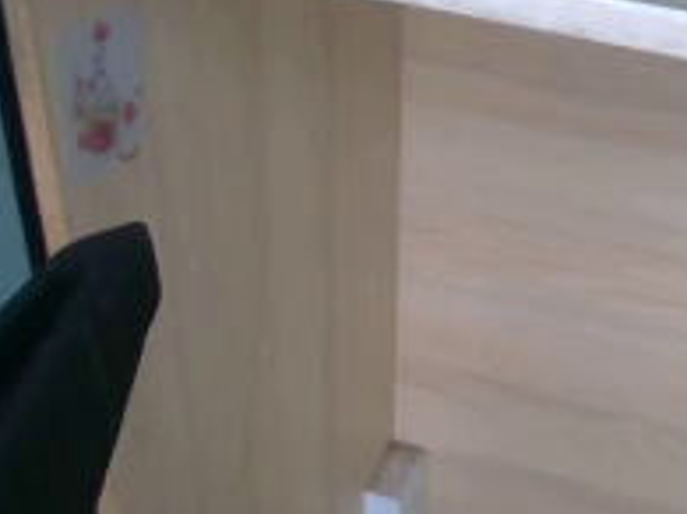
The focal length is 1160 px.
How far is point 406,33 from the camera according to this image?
0.99 m

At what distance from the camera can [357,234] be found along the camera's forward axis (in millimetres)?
1010

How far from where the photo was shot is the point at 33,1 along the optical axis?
56.6 cm

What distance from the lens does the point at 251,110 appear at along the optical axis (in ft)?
2.58

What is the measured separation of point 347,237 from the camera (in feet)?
3.27

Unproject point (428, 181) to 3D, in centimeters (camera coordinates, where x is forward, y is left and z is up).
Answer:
(106.5, -7.8, 6.7)

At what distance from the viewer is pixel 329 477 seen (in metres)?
1.10

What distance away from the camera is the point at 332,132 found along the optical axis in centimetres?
91.0

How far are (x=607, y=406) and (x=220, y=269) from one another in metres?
0.49

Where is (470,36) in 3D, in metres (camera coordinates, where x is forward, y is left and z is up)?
(0.970, -0.106, 0.181)

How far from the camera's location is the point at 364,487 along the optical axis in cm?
120.3

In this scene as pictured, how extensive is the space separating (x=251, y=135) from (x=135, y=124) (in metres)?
0.14

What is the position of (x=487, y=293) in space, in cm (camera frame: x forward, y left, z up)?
(110.8, -13.8, -3.7)

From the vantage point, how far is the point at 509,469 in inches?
48.24

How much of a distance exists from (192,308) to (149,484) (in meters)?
0.12
